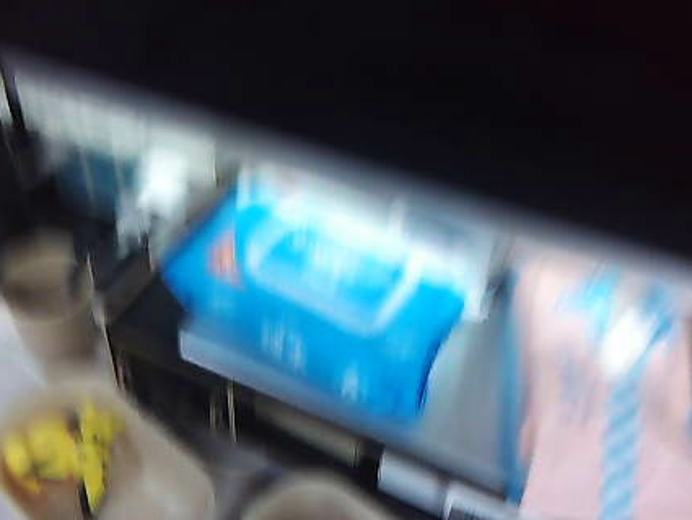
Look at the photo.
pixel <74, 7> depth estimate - 43.8cm
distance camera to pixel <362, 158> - 43.6cm
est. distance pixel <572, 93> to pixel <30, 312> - 44.7cm
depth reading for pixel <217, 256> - 53.1cm
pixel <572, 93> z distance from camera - 36.3cm
